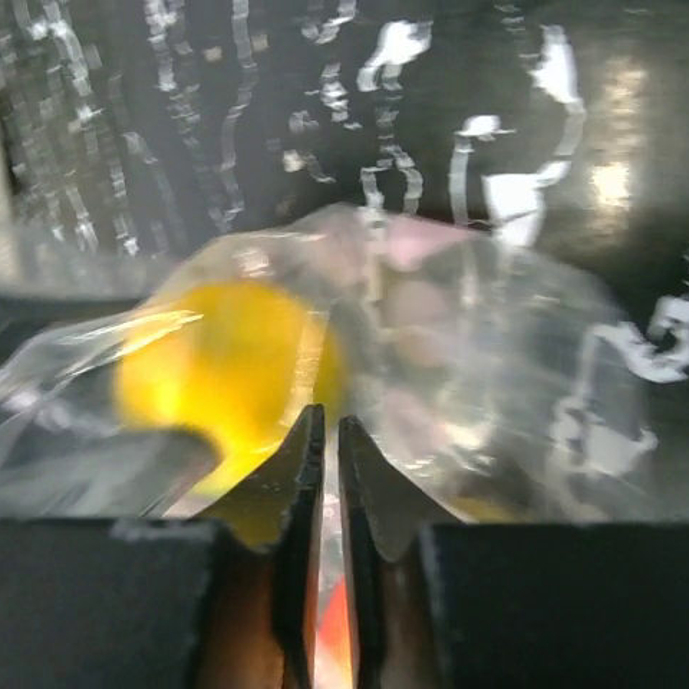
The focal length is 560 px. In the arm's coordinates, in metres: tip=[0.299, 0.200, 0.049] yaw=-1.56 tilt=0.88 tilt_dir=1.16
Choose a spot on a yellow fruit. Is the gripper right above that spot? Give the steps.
Yellow fruit: at (251, 355)
Where the gripper would land: (427, 367)
Gap right in the image ~ -0.031 m
Gap up in the image ~ 0.008 m
Image right, in the arm's axes = (cos(yaw), sin(yaw)) = (cos(-1.56), sin(-1.56)) = (0.011, -1.000)
Image up, in the arm's axes = (-sin(yaw), cos(yaw)) = (1.000, 0.011)
Move = gap right * image right + gap up * image up = -0.031 * (0.011, -1.000) + 0.008 * (1.000, 0.011) = (0.008, 0.031) m
New position = tip + move = (0.299, 0.200) + (0.008, 0.031) = (0.307, 0.231) m
Distance to move = sqrt(0.008**2 + 0.031**2) = 0.032 m
Lined up (within 0.02 m)? 0.032 >= 0.02, so no
